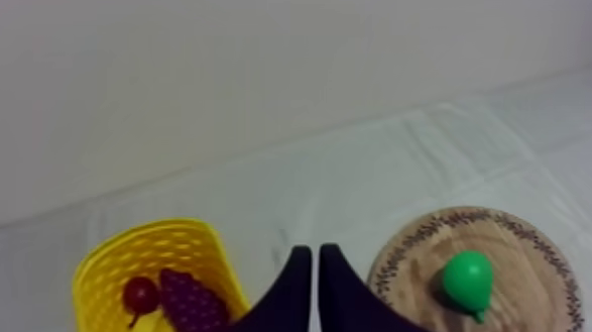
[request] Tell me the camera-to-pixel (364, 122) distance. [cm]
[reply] 75 cm
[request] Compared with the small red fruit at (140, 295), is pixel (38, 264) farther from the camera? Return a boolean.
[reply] True
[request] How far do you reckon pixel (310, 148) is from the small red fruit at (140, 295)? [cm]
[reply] 39 cm
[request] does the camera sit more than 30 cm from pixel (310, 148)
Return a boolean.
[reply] True
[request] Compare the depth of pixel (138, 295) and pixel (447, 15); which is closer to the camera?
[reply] Pixel (138, 295)
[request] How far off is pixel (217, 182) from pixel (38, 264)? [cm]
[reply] 36 cm
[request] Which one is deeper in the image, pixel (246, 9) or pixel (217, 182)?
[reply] Pixel (217, 182)
